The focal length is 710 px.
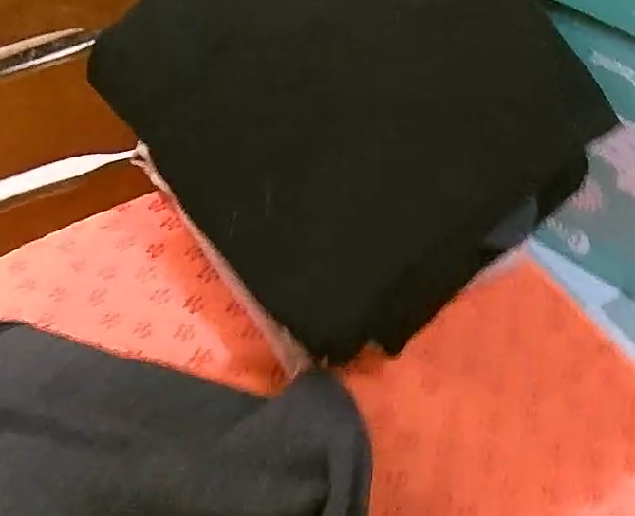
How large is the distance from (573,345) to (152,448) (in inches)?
8.81

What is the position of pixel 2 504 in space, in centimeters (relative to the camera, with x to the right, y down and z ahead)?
(-13.9, 10.0, 27.1)

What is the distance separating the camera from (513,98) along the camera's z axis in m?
0.26

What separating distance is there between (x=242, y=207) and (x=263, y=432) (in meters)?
0.09

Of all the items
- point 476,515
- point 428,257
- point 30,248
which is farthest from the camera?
point 30,248

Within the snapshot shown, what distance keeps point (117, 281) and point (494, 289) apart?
206 mm

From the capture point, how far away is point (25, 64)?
1.743ft

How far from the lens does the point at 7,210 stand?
0.58 m

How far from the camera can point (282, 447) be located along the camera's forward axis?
0.26m

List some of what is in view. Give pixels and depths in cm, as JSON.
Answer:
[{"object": "garment", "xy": [21, 467], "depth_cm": 28.4}]

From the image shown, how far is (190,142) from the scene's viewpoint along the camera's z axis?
0.26 metres

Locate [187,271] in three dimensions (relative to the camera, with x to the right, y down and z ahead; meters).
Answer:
(-0.070, 0.006, 0.377)

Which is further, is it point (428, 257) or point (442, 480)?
point (442, 480)

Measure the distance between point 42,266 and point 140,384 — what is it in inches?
4.24

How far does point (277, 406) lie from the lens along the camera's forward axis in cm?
27.0

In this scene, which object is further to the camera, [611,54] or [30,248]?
[30,248]

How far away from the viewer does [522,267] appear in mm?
398

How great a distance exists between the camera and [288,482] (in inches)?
9.93
